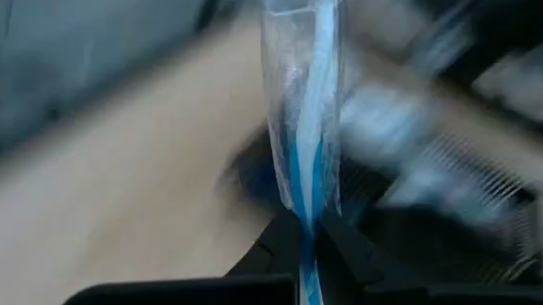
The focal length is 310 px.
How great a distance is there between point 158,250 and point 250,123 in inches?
7.04

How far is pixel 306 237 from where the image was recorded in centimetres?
8.7

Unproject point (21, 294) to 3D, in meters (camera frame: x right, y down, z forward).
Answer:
(-0.191, 0.109, 0.238)

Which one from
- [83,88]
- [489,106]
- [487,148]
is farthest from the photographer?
[489,106]

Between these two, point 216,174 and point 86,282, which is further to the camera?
point 216,174

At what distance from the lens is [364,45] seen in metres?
0.531

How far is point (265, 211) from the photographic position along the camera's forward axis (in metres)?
0.317

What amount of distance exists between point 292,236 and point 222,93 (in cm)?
34.6

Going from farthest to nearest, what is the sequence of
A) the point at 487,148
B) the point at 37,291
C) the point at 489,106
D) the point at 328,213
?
the point at 489,106
the point at 487,148
the point at 37,291
the point at 328,213

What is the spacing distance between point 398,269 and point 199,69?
1.326 feet

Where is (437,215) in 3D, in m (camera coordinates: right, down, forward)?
(0.172, 0.066, 0.319)

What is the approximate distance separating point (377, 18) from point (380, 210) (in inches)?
15.48

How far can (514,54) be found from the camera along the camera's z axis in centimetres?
46.8

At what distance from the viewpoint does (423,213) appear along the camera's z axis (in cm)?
32.0

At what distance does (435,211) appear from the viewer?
32.0 cm

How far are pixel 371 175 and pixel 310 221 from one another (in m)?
0.258

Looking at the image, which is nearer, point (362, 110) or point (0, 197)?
point (0, 197)

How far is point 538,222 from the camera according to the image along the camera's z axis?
1.110ft

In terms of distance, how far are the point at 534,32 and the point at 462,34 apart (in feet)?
0.303

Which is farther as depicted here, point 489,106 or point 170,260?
point 489,106

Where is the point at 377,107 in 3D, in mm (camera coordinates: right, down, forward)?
(120, -50, 354)

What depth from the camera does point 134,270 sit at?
262mm

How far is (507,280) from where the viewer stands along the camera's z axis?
30.5 centimetres
